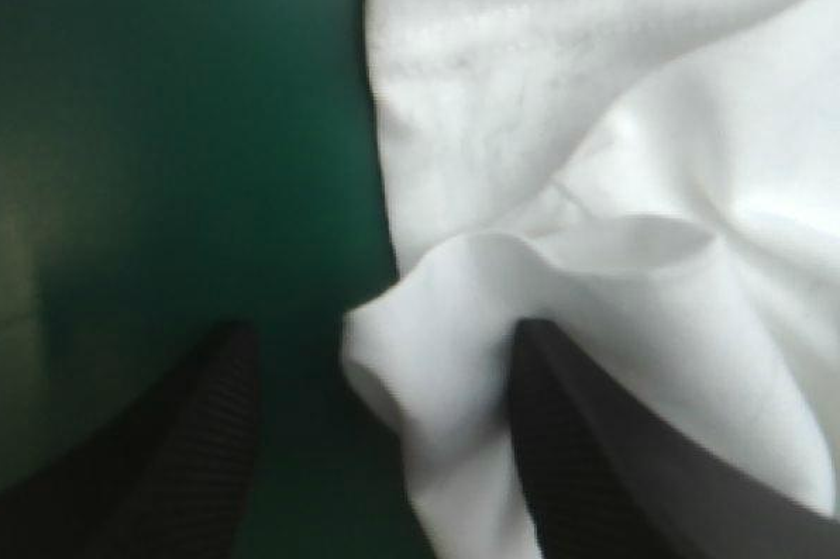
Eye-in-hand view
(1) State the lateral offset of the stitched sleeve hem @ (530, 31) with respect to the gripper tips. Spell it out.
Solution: two centimetres to the right
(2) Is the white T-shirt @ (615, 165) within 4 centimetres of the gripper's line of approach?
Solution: nope
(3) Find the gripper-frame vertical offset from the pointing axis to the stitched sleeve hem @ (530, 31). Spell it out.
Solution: five centimetres up
